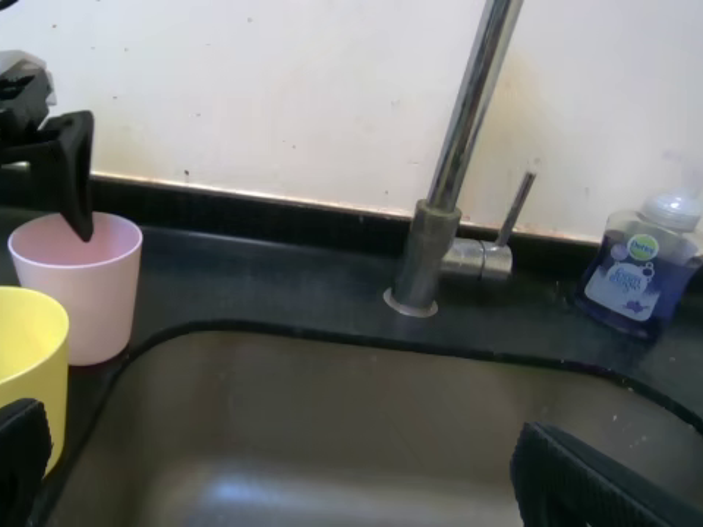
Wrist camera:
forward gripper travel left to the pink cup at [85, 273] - 5.4 in.
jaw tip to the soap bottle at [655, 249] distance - 15.3 in.
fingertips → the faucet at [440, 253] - 11.1 in.
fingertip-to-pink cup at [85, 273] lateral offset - Left: 4.5 in.
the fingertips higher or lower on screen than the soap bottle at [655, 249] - Lower.
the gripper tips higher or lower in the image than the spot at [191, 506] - Higher.
